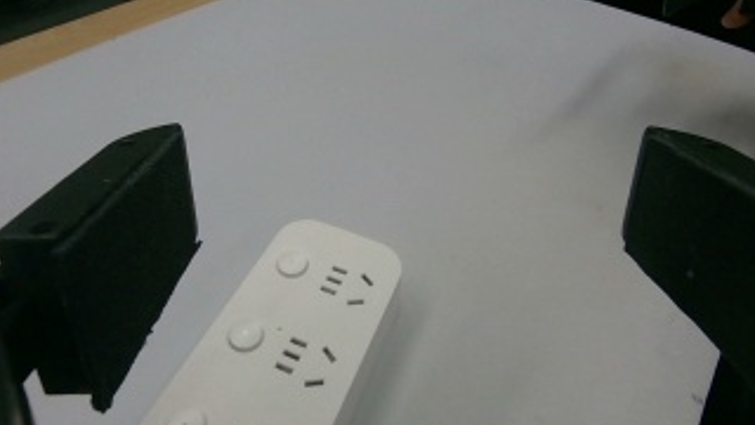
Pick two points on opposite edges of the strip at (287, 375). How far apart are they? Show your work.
Physical span ≈ 6.7 cm
Edges: (215, 323), (338, 412)
Apparent span = sqrt((338 - 215)^2 + (412 - 323)^2) = 152 px
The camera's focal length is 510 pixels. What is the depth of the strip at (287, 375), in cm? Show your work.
Depth = focal length * physical span / apparent span = 510 * 6.7 / 152 = 22.5 cm
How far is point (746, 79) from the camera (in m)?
0.46
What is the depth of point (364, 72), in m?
0.45
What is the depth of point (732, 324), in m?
0.07
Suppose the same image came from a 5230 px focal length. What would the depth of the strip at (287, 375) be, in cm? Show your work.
Depth = focal length * physical span / apparent span = 5230 * 6.7 / 152 = 230.5 cm
